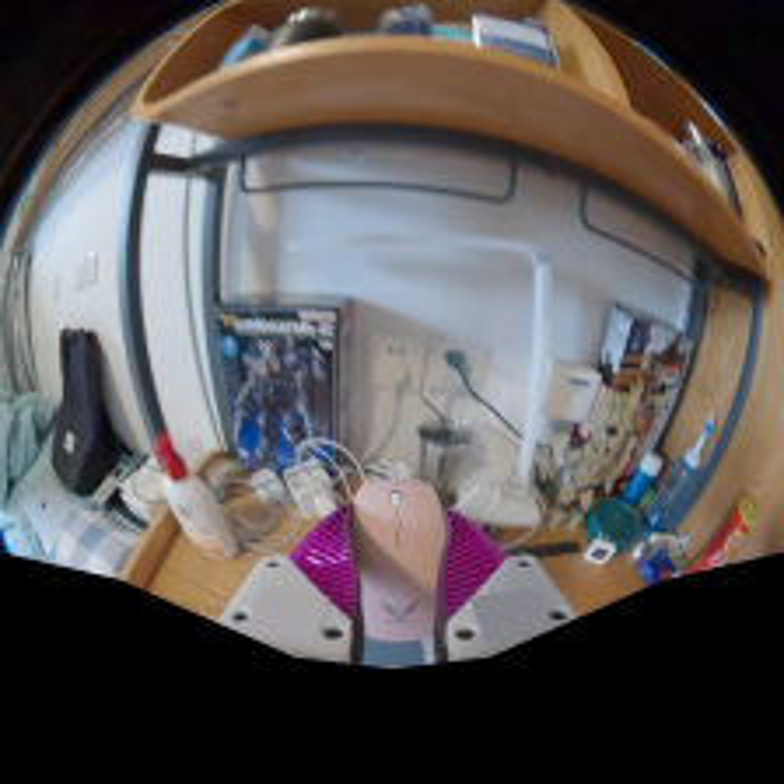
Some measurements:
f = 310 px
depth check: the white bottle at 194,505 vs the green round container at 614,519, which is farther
the green round container

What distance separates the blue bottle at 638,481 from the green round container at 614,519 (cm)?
~9.1 cm

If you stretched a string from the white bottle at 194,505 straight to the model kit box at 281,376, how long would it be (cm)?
~21.9 cm

